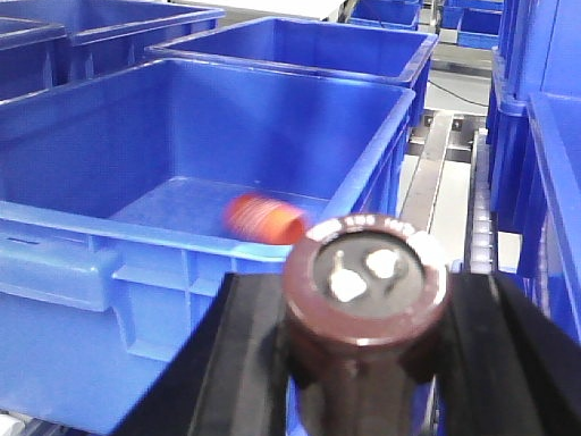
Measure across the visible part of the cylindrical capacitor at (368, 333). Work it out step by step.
Real size ≈ 2.4 cm
Edges: (288, 333), (438, 333)
Size in pixels = 438 - 288 = 150 px
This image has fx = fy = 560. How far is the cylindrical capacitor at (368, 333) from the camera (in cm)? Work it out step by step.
Distance from the camera = focal length × real size / size in pixels = 560 × 2.4 / 150 = 9.0 cm
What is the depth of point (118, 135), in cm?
61.3
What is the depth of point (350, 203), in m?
0.347
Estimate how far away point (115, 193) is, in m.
0.625
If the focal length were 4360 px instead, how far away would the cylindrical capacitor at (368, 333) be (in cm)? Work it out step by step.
Distance from the camera = focal length × real size / size in pixels = 4360 × 2.4 / 150 = 69.8 cm
